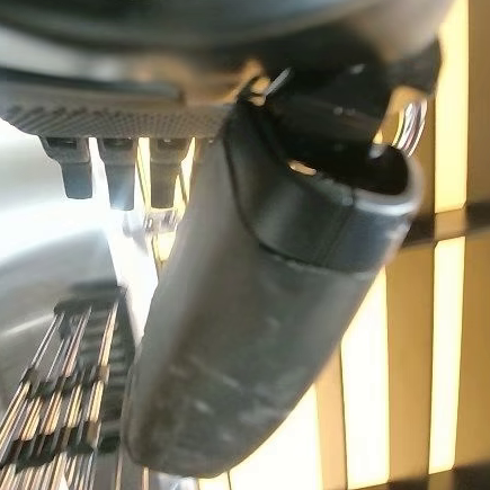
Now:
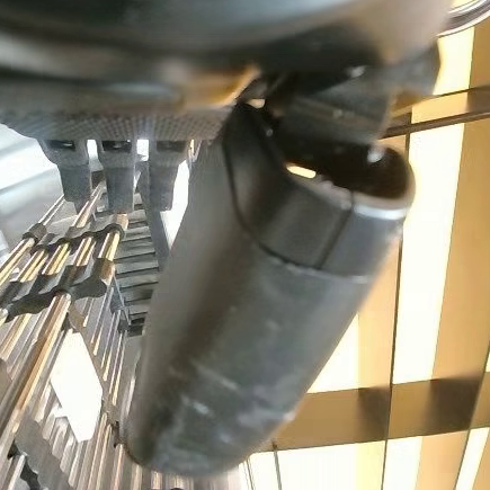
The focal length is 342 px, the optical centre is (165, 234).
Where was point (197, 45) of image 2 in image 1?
on the gripper
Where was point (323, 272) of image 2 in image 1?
on the gripper
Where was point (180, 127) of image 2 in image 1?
on the gripper
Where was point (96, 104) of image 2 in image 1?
on the gripper
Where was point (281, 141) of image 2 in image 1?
on the gripper
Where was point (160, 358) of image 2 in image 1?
on the gripper
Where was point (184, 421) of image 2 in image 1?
on the gripper
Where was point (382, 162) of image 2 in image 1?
on the gripper
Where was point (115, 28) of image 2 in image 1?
on the gripper
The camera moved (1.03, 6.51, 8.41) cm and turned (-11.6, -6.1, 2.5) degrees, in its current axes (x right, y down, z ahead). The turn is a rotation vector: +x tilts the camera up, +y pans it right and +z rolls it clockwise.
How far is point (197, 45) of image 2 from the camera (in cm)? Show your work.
Match in image 1: it moves with the camera, so can't triangulate
Depth ≈ 5.0 cm
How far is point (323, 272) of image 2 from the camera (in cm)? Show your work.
Match in image 1: it moves with the camera, so can't triangulate
Depth ≈ 4.8 cm
